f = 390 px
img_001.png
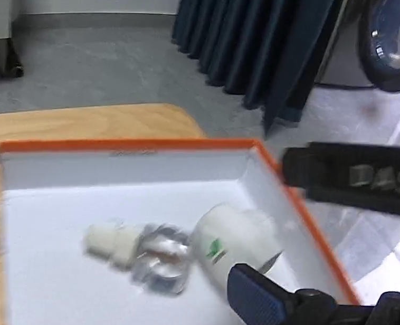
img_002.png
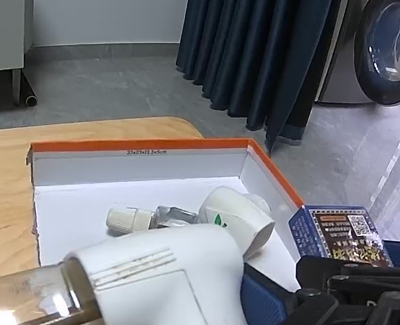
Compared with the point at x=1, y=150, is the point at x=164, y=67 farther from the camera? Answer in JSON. {"estimate": true}
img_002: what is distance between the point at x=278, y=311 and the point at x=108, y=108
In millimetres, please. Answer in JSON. {"estimate_mm": 1268}
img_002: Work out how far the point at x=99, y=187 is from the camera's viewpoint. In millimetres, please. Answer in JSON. {"estimate_mm": 368}
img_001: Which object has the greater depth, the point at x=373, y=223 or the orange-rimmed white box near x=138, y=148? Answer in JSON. {"estimate": "point at x=373, y=223"}
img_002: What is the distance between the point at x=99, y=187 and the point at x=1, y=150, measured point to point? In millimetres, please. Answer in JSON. {"estimate_mm": 122}
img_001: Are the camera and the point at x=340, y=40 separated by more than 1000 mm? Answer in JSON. {"estimate": true}
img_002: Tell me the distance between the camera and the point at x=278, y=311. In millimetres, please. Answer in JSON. {"estimate_mm": 107}
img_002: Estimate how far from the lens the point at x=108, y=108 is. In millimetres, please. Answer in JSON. {"estimate_mm": 1310}
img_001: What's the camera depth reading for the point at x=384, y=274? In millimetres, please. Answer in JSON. {"estimate_mm": 951}
